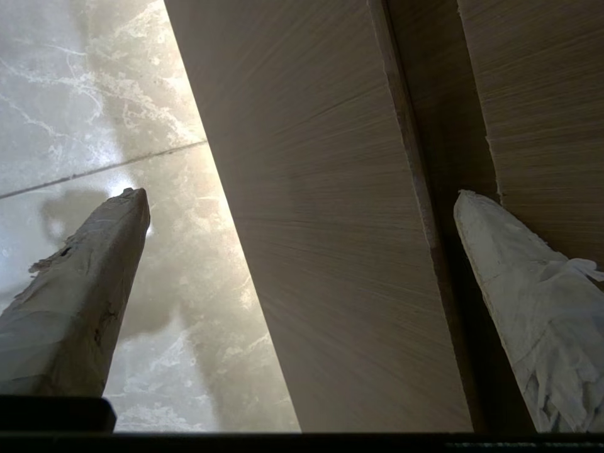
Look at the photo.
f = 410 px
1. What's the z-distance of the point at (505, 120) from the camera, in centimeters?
11.5
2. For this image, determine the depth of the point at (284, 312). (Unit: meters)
0.309
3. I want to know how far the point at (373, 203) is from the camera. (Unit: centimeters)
16.4
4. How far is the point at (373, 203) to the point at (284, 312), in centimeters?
16.8
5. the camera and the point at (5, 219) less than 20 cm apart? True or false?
False.
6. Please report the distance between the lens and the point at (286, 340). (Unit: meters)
0.329
